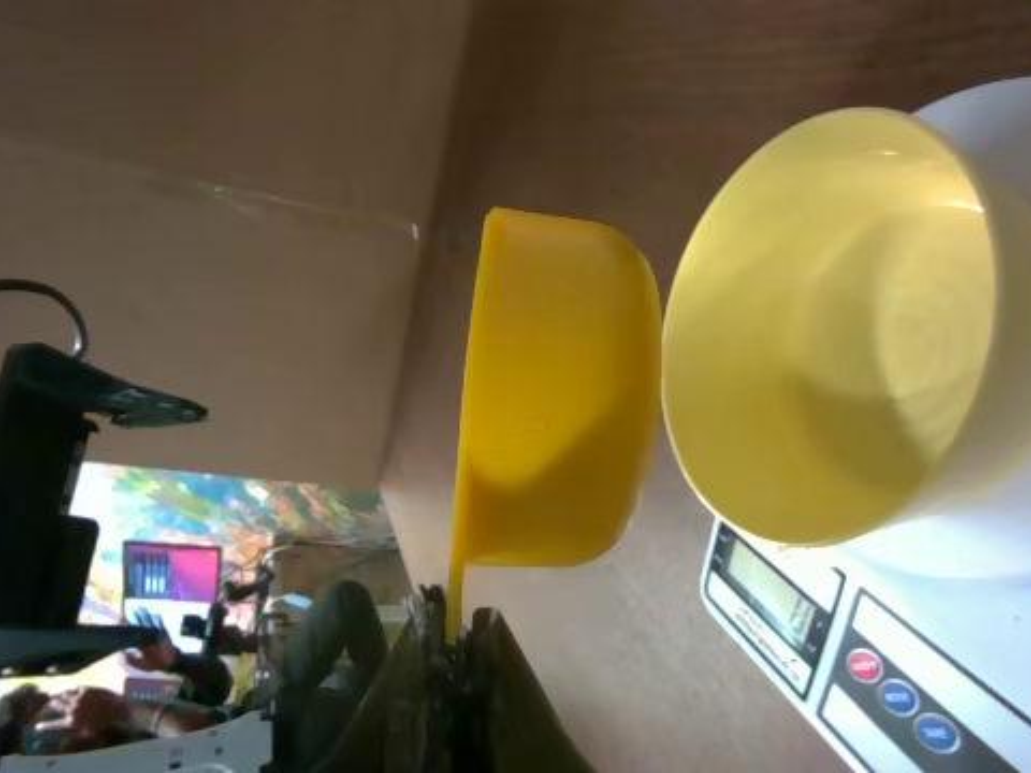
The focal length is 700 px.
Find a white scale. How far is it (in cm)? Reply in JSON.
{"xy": [952, 636], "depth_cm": 20.2}
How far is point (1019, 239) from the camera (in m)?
0.150
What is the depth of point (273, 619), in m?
2.206
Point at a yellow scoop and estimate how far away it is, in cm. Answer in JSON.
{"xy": [561, 372], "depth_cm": 10.5}
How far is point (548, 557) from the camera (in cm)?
10.8
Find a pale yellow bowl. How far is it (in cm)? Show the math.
Location: (870, 321)
Endpoints: (700, 223), (1008, 467)
Apparent size = sqrt((1008 - 700)^2 + (467 - 223)^2) = 393 px
True size: about 11.6 cm
Distance = focal length * true size / apparent size = 700 * 11.6 / 393 = 20.7 cm
